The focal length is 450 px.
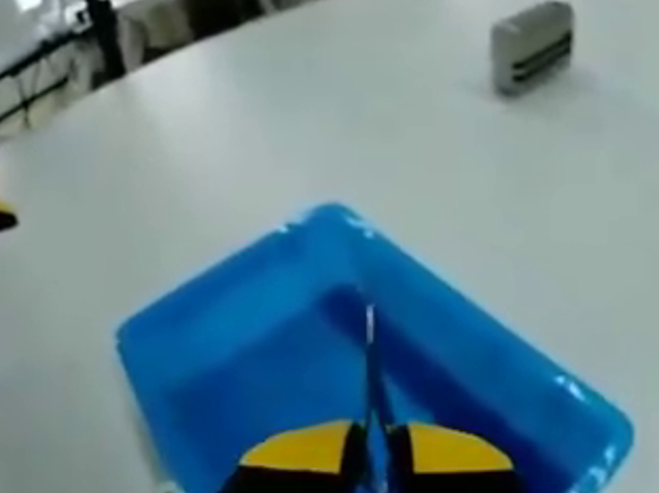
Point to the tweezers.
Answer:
(373, 373)

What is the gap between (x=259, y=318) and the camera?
219 mm

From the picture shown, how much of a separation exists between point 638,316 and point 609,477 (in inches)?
4.76

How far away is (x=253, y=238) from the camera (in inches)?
11.43

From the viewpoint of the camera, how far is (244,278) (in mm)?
203

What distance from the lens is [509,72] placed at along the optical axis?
0.346m

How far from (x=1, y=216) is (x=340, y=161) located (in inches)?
9.37

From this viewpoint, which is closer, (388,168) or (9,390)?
(9,390)

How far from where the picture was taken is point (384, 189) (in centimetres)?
30.2

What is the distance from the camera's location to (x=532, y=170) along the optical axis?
28.7 centimetres

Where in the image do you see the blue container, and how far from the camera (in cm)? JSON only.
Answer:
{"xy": [325, 364], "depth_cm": 20.9}

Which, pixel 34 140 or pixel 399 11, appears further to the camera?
pixel 399 11

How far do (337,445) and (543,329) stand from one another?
5.82 inches

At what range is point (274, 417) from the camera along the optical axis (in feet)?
0.633

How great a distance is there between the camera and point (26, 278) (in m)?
0.306

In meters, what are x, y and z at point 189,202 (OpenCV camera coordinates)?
(-0.108, -0.033, 0.334)

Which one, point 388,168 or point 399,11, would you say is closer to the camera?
point 388,168

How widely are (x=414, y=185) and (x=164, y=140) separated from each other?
269 mm

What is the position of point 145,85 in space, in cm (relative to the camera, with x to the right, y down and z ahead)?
(-27.2, -22.5, 58.2)
